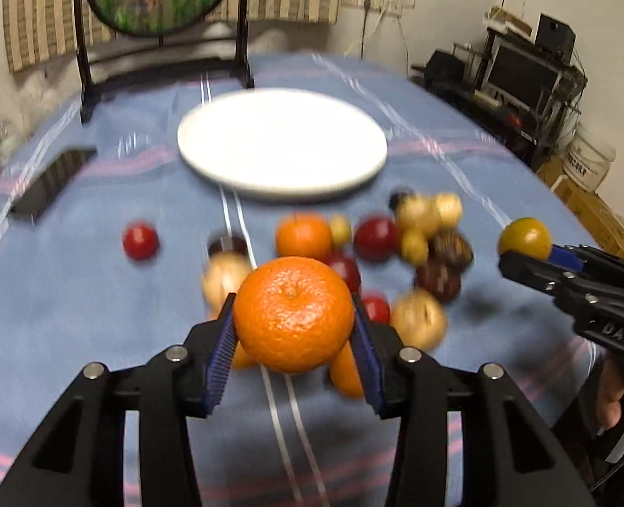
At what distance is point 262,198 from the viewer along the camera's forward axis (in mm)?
282

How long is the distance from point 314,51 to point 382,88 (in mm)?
780

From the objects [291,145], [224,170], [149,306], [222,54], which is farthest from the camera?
[222,54]

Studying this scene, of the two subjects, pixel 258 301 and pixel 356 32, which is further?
pixel 356 32

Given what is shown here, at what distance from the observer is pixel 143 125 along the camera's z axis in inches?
13.89

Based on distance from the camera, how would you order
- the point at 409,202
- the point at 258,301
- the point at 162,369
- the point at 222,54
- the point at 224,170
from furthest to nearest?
1. the point at 222,54
2. the point at 224,170
3. the point at 409,202
4. the point at 258,301
5. the point at 162,369

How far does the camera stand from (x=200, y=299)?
20.1 centimetres

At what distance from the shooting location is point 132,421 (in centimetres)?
13.2

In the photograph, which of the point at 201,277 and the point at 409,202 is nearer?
the point at 201,277

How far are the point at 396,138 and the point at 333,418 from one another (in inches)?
15.00

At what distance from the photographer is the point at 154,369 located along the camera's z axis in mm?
65

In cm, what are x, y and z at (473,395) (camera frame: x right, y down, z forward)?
(4.5, 4.1, 6.5)

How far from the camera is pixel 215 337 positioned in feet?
0.276

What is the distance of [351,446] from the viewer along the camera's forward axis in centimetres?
14.2

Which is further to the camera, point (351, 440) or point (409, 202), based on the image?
point (409, 202)

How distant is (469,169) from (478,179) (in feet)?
0.078

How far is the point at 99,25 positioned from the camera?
0.565 meters

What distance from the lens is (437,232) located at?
0.253 metres

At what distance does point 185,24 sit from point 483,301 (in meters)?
0.649

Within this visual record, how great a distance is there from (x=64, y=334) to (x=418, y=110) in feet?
2.043

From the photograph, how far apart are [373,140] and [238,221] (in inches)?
8.07

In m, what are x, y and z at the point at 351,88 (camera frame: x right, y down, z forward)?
(0.085, -0.331, 0.515)

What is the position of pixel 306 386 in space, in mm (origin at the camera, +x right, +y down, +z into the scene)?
(-3, 86, 173)
